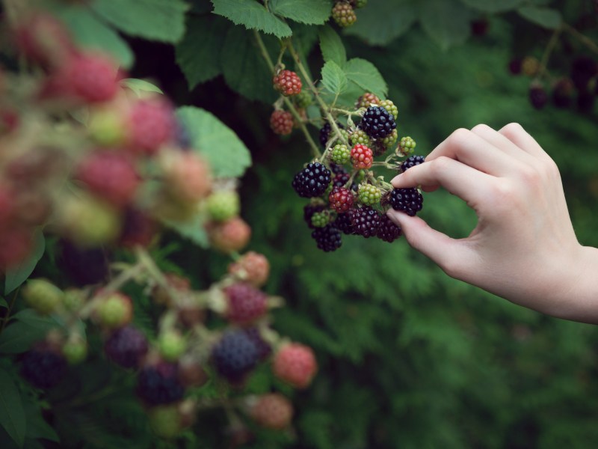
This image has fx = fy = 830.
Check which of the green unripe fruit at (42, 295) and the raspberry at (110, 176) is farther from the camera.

the green unripe fruit

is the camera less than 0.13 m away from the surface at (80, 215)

no

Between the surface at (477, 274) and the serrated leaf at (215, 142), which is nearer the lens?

the serrated leaf at (215, 142)

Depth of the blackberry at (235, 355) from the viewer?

approx. 0.305 m

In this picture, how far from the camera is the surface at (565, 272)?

approx. 0.457 m

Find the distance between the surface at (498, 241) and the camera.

approx. 0.433 m

